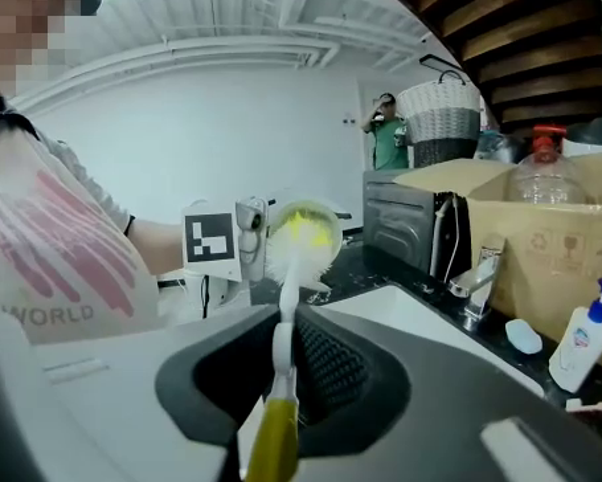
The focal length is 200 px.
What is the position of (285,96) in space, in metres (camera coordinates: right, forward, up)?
(-0.168, 1.851, 1.603)

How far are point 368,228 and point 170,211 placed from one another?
2.014 meters

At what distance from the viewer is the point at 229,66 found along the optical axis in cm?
160.2

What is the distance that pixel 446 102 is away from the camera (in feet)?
2.139

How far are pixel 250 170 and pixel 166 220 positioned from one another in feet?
3.656

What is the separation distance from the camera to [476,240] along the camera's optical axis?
372 millimetres

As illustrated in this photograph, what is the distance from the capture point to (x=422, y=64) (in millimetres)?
1692

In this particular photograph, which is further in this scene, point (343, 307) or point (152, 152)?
point (152, 152)

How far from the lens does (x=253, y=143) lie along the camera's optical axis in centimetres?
193.8

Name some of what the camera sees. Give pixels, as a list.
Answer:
- brush handle [275,409]

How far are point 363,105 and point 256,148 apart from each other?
146.1 cm

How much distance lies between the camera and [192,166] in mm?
1851

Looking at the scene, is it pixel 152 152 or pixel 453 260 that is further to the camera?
pixel 152 152

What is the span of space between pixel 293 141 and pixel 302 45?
3.409 ft

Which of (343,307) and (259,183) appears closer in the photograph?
(343,307)

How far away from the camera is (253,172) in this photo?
203.1 cm

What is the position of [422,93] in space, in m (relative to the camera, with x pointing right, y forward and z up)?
(0.589, 0.698, 0.669)

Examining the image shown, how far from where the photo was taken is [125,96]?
1.389 meters
